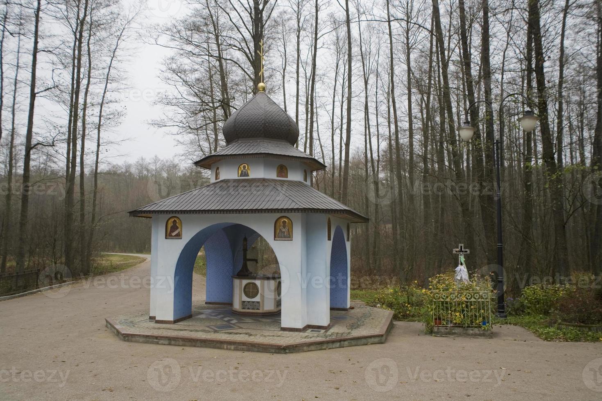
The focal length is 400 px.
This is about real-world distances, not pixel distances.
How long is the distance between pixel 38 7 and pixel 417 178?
70.0ft

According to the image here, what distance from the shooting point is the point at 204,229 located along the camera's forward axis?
1050 cm

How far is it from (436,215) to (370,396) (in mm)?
16646

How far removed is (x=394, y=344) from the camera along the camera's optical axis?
909 centimetres

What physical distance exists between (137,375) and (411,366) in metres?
4.77

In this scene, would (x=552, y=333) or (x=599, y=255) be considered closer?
(x=552, y=333)

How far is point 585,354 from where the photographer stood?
311 inches

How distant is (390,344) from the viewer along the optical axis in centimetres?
916

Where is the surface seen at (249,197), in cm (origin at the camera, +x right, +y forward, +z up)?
(-132, 1032, 9)

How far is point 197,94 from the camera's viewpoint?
19.3 metres

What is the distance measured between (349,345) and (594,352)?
4886 mm

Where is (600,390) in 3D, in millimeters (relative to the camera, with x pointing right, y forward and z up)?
(4426, 5938, -2817)

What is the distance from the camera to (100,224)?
22453 mm

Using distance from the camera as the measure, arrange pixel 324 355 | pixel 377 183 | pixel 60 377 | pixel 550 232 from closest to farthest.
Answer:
pixel 60 377
pixel 324 355
pixel 550 232
pixel 377 183

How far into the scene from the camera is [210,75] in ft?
69.3

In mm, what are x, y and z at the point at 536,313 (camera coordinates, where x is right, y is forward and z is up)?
(6820, 11648, -3271)

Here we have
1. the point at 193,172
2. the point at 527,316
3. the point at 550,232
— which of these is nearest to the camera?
the point at 527,316

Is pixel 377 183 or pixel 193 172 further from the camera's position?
pixel 193 172

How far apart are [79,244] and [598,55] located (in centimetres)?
2366

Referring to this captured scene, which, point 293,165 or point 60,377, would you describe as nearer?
point 60,377

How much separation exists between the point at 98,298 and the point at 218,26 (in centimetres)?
1363

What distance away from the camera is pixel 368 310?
12656 millimetres

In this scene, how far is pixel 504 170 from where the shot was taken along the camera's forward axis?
1800cm
